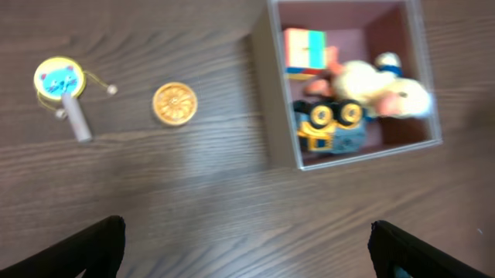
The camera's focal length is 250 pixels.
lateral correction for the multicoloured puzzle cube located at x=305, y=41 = right
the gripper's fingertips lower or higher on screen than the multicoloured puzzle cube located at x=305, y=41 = lower
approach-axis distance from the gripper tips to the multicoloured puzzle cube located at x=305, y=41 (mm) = 265
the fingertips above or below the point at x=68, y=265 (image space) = above
